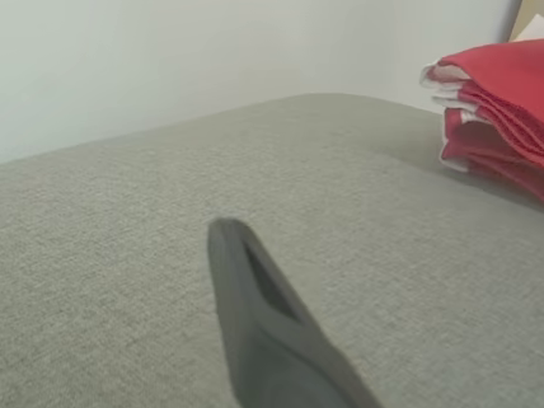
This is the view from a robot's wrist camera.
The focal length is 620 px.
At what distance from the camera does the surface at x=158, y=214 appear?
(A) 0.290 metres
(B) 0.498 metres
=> A
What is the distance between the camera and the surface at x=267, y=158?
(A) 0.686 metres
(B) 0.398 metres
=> B
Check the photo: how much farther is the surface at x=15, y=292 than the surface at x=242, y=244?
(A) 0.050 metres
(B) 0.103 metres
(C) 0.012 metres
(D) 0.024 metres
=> B
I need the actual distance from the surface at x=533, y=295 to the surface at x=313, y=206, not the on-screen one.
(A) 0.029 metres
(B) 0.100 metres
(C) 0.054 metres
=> B
